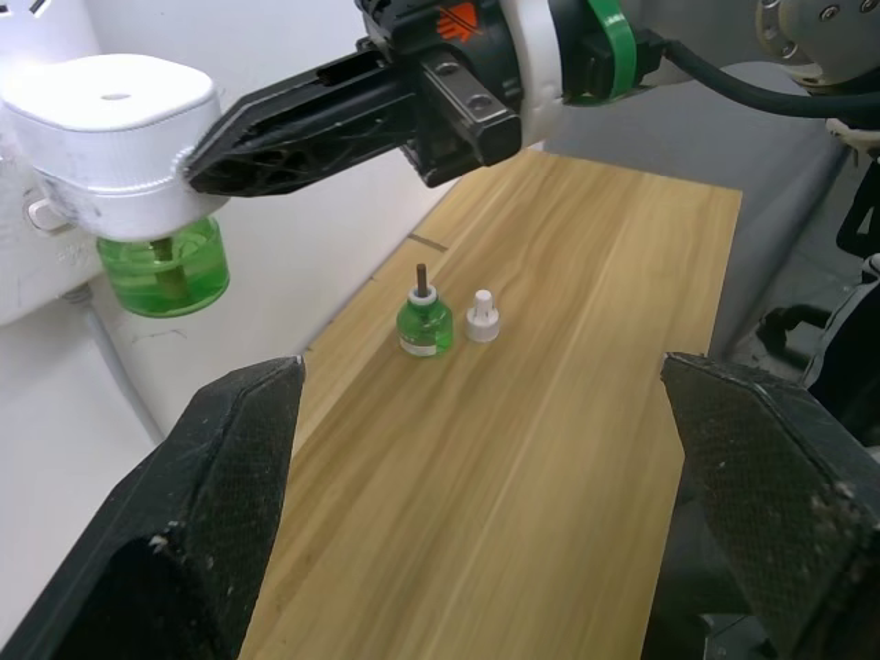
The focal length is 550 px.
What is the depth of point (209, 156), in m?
0.155
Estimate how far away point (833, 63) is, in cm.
19.9
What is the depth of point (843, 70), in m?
0.201
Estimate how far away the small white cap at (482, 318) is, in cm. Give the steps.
Physical size: about 4.5 cm
Edge pixels: (482, 289), (482, 343)
Size in the image = 343 - 289 = 54 px
Depth = focal length * physical size / size in the image = 550 * 4.5 / 54 = 45.8 cm
